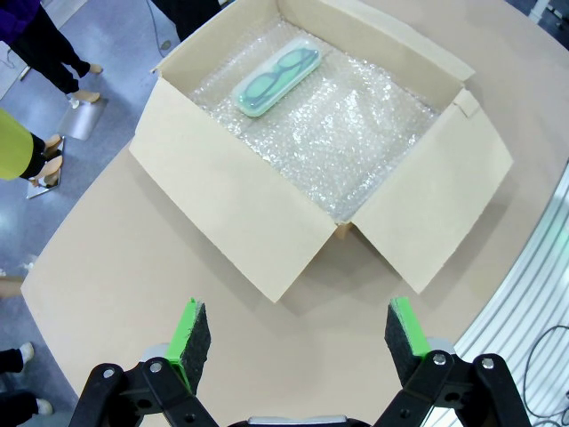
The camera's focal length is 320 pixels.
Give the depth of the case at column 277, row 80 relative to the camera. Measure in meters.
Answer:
0.463 m.
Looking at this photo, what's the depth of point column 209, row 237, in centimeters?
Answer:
41.1 cm.
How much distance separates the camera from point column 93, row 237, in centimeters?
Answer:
48.6 cm.
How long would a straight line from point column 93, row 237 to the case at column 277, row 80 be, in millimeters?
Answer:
399 mm.
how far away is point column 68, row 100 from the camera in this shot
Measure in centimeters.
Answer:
183.7 cm.
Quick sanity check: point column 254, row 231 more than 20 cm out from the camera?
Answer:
Yes.
